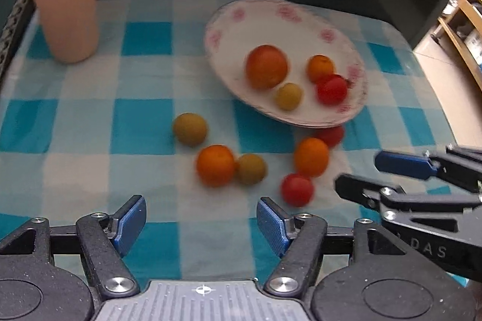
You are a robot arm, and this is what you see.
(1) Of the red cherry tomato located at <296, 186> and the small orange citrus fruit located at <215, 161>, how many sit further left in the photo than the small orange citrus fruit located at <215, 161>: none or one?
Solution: None.
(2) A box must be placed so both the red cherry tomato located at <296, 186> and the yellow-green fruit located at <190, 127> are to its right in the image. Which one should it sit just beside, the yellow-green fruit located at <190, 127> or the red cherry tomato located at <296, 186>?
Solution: The yellow-green fruit.
